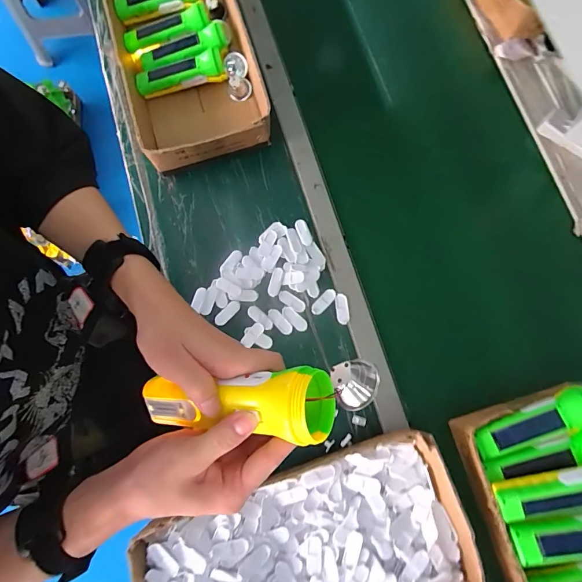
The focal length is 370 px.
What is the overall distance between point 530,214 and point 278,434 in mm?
774

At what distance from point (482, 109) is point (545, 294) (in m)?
0.408

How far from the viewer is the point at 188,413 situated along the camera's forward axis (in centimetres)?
30.4

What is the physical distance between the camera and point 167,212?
2.228ft

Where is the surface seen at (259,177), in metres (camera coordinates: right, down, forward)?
(-0.057, -0.206, 0.683)

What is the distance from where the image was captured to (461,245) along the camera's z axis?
85.7 centimetres

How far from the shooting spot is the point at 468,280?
2.786 feet

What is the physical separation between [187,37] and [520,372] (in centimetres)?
91.6

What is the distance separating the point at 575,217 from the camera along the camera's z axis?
2.196 ft

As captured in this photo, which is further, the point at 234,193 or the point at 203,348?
the point at 234,193

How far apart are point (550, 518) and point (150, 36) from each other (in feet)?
3.240

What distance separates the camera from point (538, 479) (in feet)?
1.571

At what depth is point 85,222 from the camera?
1.168ft

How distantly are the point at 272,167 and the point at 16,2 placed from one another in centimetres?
142.3

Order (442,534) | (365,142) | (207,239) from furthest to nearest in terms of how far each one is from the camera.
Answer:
(365,142) > (207,239) > (442,534)

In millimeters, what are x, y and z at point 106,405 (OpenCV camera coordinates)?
(-223, 138, 453)

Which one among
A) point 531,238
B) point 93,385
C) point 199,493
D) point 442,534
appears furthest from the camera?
point 531,238

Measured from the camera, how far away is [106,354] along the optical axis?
485 millimetres

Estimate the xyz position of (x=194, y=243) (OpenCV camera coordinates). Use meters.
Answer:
(-0.172, -0.085, 0.664)

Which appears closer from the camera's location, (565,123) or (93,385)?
(93,385)

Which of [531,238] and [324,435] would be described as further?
[531,238]

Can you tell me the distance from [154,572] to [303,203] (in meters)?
0.594

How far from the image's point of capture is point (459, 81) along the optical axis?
0.815m
